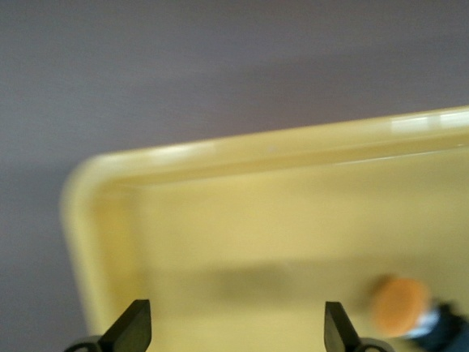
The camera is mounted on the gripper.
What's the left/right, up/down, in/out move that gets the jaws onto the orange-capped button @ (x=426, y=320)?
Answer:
10.9 cm right, 1.6 cm down and 1.8 cm forward.
